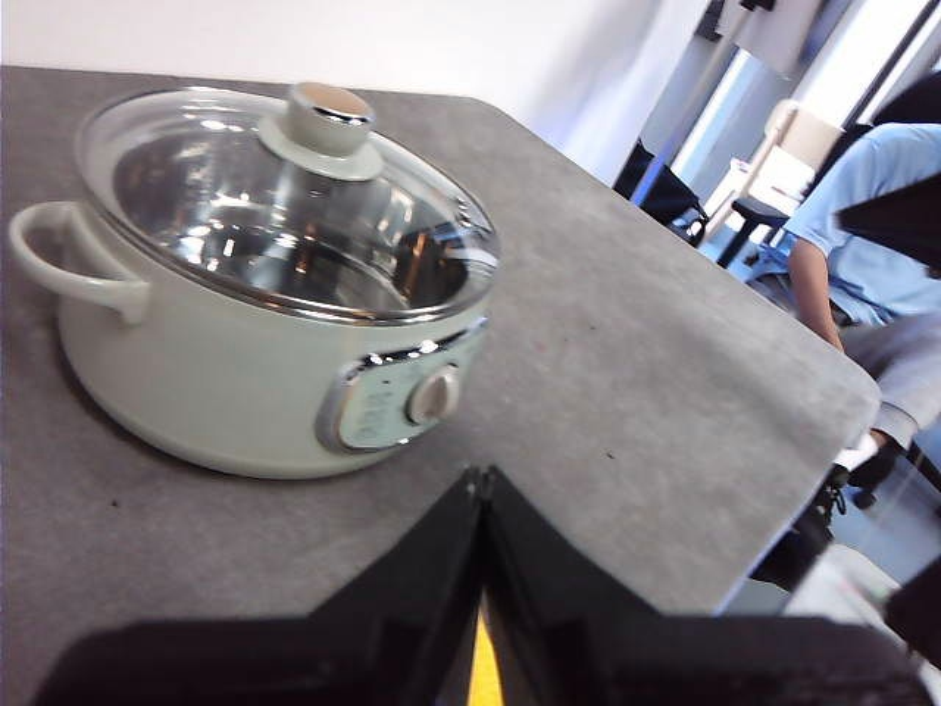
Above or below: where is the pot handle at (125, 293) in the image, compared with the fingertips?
above
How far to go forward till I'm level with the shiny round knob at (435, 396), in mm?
~226 mm
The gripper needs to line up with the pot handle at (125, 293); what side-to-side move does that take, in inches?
left: 6.2 in
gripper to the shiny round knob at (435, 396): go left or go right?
left
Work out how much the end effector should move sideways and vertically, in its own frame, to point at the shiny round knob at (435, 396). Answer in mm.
left: 25 mm; down: 81 mm
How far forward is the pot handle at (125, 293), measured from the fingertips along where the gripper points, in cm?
~17.2 cm
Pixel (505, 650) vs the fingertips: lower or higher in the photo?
lower
